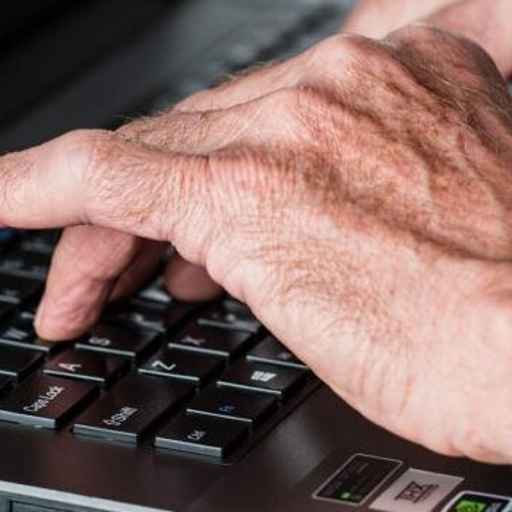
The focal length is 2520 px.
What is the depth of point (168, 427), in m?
0.55
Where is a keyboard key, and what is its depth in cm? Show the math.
Location: (130, 408)
Edges: (75, 432), (189, 386)
Apparent span = sqrt((189 - 75)**2 + (432 - 386)**2) = 123 px
Real span ~ 2.7 cm
Distance = focal length * real span / apparent span = 2520 * 2.7 / 123 = 55.3 cm
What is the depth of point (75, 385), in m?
0.56
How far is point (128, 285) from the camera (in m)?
0.61
